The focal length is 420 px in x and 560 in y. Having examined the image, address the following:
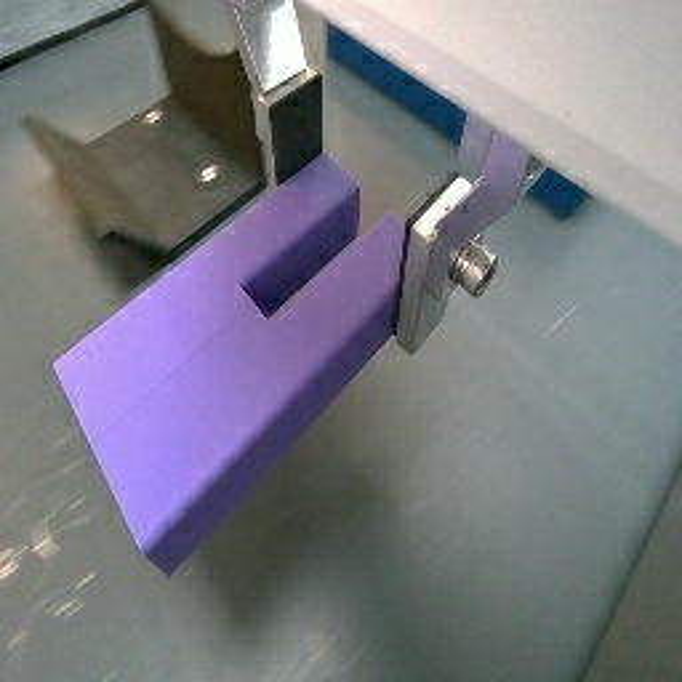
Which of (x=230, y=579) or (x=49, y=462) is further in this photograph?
(x=49, y=462)

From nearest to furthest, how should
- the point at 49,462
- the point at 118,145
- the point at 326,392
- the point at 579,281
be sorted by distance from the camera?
1. the point at 326,392
2. the point at 49,462
3. the point at 579,281
4. the point at 118,145

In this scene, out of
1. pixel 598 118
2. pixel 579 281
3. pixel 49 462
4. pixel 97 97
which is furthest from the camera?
pixel 97 97

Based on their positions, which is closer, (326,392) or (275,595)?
(326,392)

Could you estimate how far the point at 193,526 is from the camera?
0.348 feet

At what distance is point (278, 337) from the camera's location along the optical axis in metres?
0.120

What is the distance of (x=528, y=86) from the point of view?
0.067 meters

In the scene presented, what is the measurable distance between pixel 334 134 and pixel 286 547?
0.226m

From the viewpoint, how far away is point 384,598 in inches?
6.44

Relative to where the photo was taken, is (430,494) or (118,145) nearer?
(430,494)

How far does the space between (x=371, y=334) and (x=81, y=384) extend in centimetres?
8.3

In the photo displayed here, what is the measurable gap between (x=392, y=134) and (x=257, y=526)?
0.753ft

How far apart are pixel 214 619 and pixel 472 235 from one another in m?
0.142

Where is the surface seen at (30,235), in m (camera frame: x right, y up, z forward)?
(-0.197, 0.052, 0.269)

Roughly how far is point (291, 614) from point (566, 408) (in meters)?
0.145

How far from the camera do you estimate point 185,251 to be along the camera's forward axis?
25.6cm

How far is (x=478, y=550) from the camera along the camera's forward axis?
0.558 feet

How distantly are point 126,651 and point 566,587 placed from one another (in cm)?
17.2

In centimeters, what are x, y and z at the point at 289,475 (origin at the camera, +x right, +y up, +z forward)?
(-2.0, -4.6, 18.8)

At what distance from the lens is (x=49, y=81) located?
14.20 inches

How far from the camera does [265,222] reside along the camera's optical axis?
140 millimetres

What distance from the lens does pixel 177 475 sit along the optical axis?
10.3 cm

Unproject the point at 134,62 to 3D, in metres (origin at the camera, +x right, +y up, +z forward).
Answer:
(-0.179, 0.188, 0.370)
